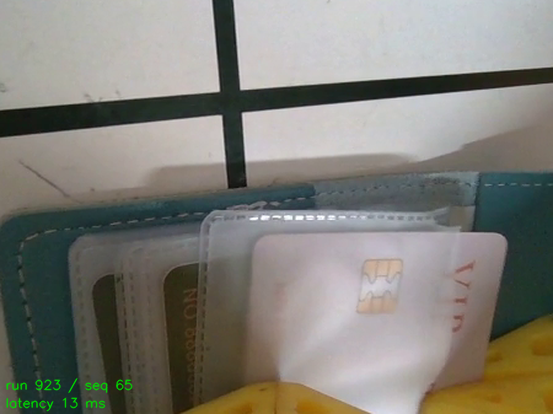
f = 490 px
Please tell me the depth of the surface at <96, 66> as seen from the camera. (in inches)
3.0 inches
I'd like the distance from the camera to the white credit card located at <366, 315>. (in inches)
3.8 inches
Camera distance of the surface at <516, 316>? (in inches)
4.7 inches
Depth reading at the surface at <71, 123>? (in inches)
3.0 inches
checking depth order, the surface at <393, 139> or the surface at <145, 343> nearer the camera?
the surface at <145, 343>
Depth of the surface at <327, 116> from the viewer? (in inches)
3.9 inches
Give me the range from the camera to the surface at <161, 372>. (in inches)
3.3 inches
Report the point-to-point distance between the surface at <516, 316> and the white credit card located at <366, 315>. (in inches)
1.9 inches
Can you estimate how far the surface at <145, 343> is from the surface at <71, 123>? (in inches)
1.5 inches
